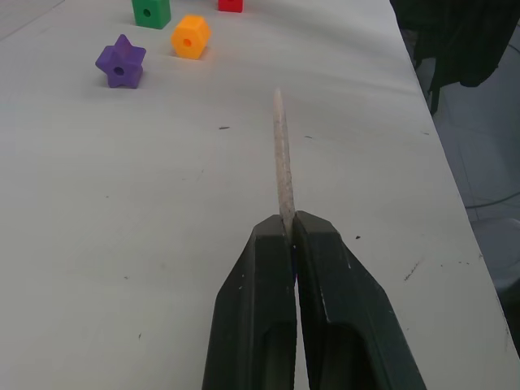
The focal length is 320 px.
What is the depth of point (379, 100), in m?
0.28
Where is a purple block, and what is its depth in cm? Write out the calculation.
Location: (119, 60)
Edge pixels: (109, 85), (135, 46)
Apparent size = sqrt((135 - 109)**2 + (85 - 46)**2) = 47 px
Actual size ~ 3.7 cm
Depth = focal length * actual size / apparent size = 320 * 3.7 / 47 = 25.2 cm
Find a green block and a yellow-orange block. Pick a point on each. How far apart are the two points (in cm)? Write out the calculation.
Green block: pixel (152, 14), depth ~ 32.4 cm
Yellow-orange block: pixel (192, 32), depth ~ 27.7 cm
Offset across the image ~ 6.7 cm
Depth offset = 32.4 - 27.7 = 4.7 cm
Total distance = sqrt(offset across the image**2 + depth offset**2) = sqrt(6.7**2 + 4.7**2) = 8.2 cm
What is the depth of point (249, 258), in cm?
7.4
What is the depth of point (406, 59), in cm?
33.9
